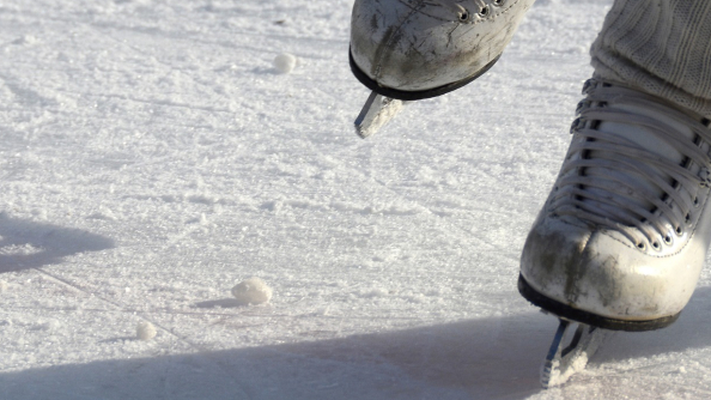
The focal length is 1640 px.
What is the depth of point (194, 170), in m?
1.10
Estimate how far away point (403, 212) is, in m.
1.06
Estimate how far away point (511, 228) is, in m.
1.05
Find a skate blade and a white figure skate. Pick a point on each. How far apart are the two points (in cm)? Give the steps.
Skate blade: pixel (570, 351), depth ≈ 90.2 cm
White figure skate: pixel (626, 216), depth ≈ 89.6 cm
Offset across the image ≈ 8.1 cm
Depth offset = 90.2 - 89.6 = 0.6 cm
Total distance = sqrt(offset across the image^2 + depth offset^2) = sqrt(8.1^2 + 0.6^2) = 8.1 cm
